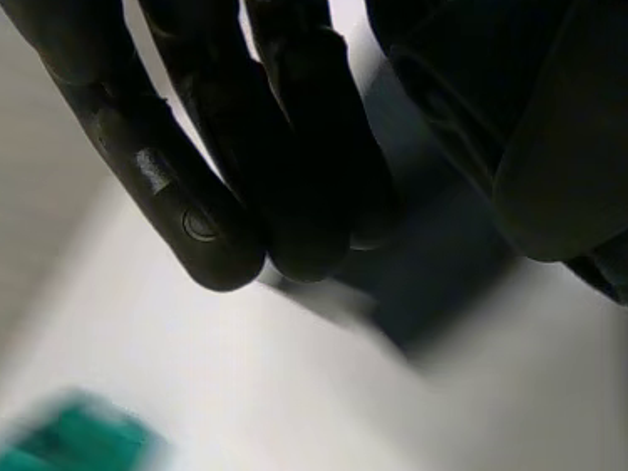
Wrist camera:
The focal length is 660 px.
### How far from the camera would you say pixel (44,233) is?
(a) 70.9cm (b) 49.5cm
a

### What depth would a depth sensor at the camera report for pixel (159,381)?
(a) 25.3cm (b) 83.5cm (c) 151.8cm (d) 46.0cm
d

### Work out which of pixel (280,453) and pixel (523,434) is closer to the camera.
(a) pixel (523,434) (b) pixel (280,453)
a

